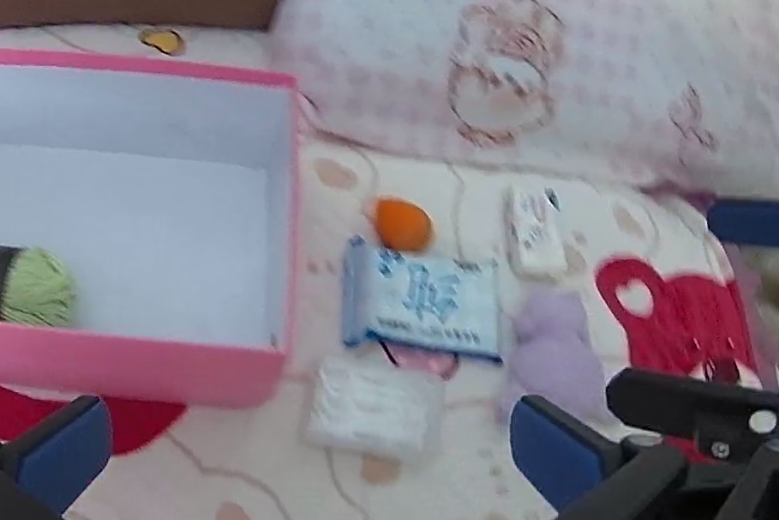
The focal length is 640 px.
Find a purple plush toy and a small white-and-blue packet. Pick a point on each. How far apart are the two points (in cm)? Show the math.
Purple plush toy: at (552, 360), depth ≈ 44.3 cm
Small white-and-blue packet: at (428, 302), depth ≈ 46.8 cm
Offset across the image ≈ 10.1 cm
Depth offset = 46.8 - 44.3 = 2.5 cm
Total distance = √(offset across the image² + depth offset²) = √(10.1² + 2.5²) = 10.4 cm
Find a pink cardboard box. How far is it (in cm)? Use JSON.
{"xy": [157, 174], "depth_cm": 50.1}
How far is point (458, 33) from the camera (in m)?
0.50
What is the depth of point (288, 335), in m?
0.34
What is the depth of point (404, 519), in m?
0.40
